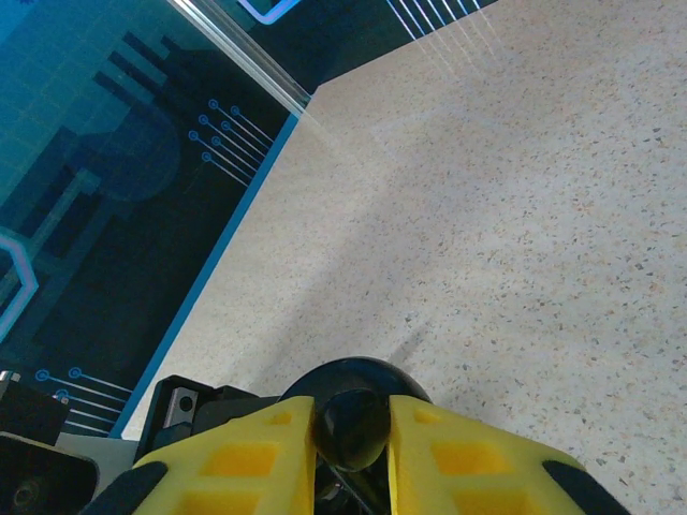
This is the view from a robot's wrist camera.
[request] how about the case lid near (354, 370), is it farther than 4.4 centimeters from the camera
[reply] Yep.
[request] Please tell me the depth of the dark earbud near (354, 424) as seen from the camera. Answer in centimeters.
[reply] Approx. 8.0 centimeters.
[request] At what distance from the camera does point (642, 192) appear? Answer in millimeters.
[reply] Approx. 268 millimeters.
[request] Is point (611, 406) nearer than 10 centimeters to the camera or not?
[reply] Nope.
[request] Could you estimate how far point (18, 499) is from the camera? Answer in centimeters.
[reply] Approx. 10.4 centimeters.
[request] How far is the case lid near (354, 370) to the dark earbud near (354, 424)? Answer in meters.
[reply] Approx. 0.027 meters.
